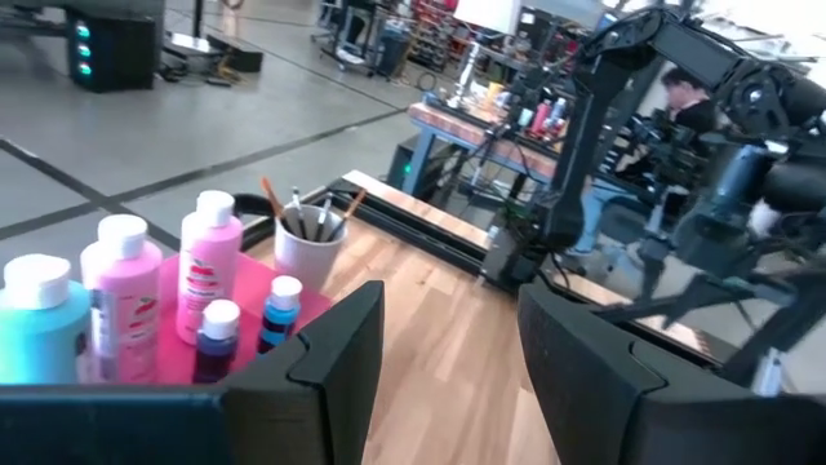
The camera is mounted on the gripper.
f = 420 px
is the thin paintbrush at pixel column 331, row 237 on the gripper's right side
no
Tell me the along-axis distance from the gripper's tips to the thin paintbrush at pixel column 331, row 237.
383 millimeters more.
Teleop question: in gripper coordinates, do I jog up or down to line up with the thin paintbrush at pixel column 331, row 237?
Go down.
